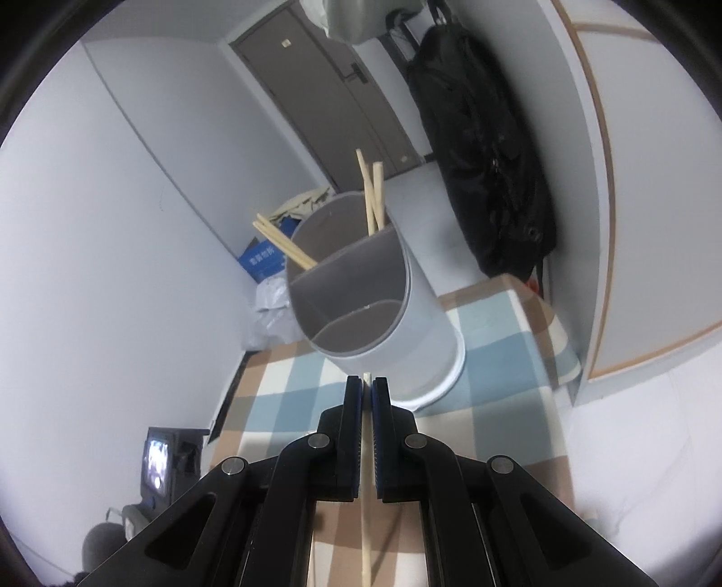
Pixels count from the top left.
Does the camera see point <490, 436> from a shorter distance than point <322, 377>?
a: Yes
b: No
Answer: a
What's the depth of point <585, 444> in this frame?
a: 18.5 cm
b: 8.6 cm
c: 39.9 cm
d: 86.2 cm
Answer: c
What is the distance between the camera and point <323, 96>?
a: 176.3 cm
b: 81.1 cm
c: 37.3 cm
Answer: a
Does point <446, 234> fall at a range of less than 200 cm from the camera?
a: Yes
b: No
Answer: a
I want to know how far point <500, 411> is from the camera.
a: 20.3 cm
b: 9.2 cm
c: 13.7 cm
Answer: a
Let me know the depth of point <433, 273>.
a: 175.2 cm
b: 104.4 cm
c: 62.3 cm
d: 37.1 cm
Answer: b
